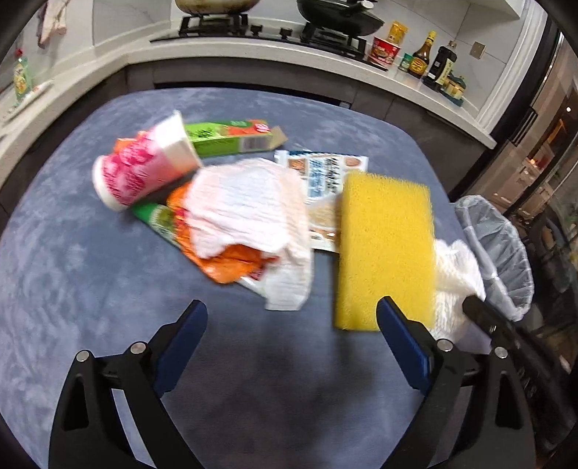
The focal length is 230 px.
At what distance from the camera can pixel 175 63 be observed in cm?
42.5

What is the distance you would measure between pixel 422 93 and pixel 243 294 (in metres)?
0.720

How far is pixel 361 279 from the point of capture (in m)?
0.149

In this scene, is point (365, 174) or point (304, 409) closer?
point (304, 409)

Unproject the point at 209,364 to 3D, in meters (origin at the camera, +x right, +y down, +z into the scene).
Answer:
(-0.054, 0.089, 0.130)

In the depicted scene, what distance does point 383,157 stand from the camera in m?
0.311

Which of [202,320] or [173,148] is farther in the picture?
[173,148]

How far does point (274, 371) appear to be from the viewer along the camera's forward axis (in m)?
0.135

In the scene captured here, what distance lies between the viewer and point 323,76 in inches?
19.51

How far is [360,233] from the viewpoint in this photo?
0.515ft

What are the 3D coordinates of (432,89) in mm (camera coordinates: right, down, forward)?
(604, -612, 660)

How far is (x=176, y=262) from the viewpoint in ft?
0.544

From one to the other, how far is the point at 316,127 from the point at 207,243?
260mm

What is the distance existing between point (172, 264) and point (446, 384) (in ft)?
0.613

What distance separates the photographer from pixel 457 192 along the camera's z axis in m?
0.848

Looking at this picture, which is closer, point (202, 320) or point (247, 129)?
point (202, 320)

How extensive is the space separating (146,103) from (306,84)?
1.351 ft

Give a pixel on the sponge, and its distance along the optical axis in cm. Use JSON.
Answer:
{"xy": [387, 251], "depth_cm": 15.4}
